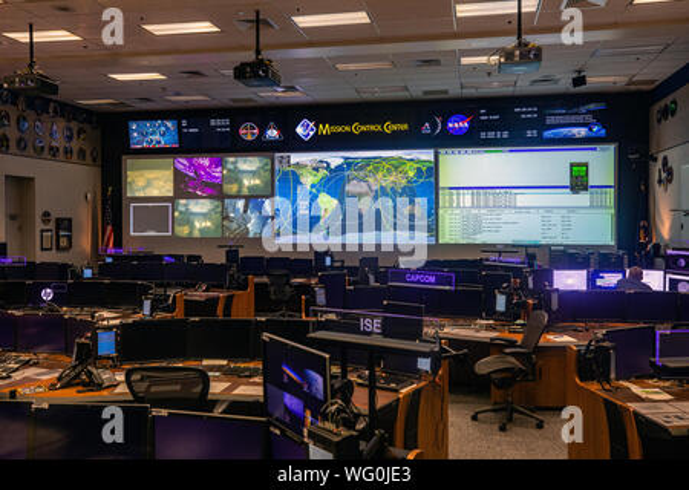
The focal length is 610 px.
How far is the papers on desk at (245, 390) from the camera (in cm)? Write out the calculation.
Endpoints: (232, 391), (263, 392)
Real size: about 20.6 cm
Size in the image = sqrt((263 - 232)^2 + (392 - 391)^2) = 31 px
Depth = focal length * real size / size in the image = 610 * 20.6 / 31 = 405.4 cm
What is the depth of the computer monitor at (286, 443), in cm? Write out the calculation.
Endpoints: (269, 443), (307, 443)
Real size: about 14.3 cm
Size in the image = 307 - 269 = 38 px
Depth = focal length * real size / size in the image = 610 * 14.3 / 38 = 229.6 cm
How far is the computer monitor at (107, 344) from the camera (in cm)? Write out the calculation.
Endpoints: (106, 328), (106, 357)
Real size: about 22.9 cm
Size in the image = 357 - 328 = 29 px
Depth = focal length * real size / size in the image = 610 * 22.9 / 29 = 481.7 cm
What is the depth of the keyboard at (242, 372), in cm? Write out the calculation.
Endpoints: (221, 372), (262, 373)
Real size: about 30.7 cm
Size in the image = sqrt((262 - 221)^2 + (373 - 372)^2) = 41 px
Depth = focal length * real size / size in the image = 610 * 30.7 / 41 = 456.8 cm
